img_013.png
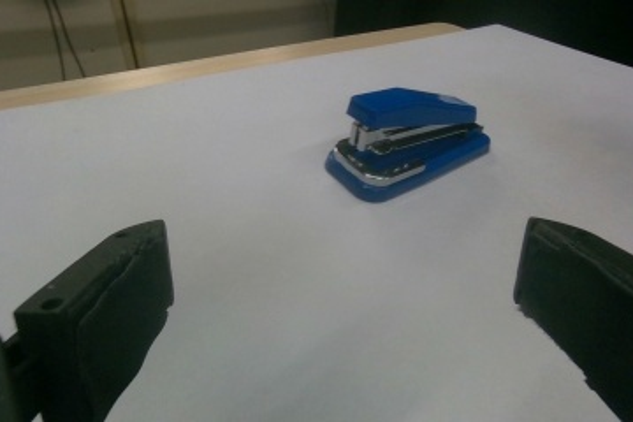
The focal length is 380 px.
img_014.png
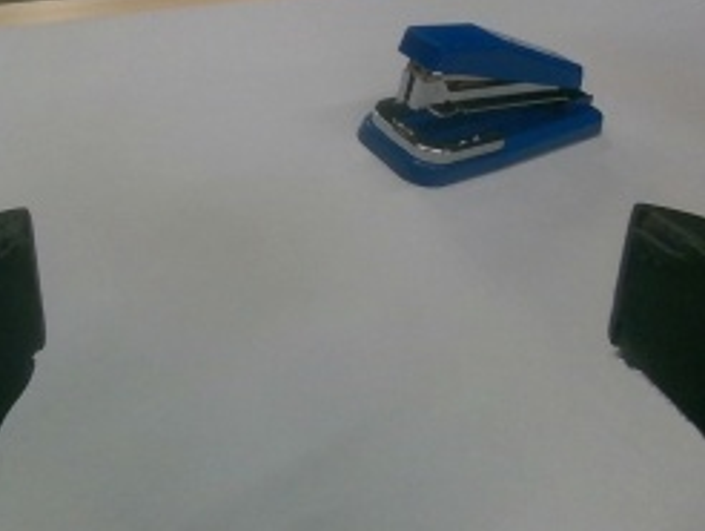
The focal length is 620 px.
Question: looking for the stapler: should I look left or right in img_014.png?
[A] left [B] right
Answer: B

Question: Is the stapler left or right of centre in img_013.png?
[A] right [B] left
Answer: A

